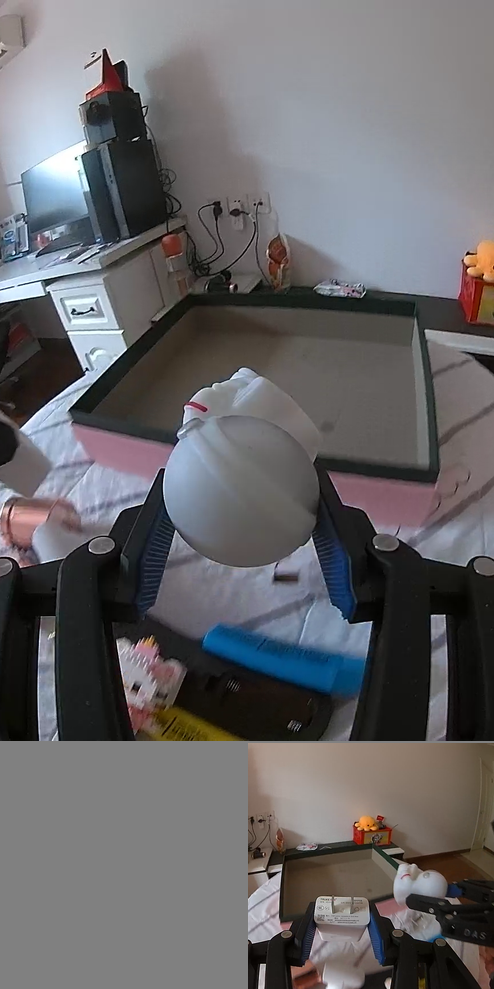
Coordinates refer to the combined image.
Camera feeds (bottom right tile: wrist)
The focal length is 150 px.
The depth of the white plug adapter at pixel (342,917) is 9.5cm.
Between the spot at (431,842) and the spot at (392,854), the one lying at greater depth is the spot at (431,842).
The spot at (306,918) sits 8.5cm from the camera.
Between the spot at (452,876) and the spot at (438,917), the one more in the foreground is the spot at (438,917).
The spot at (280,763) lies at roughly 82.3cm from the camera.
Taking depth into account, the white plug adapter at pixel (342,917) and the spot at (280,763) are 133.4cm apart.
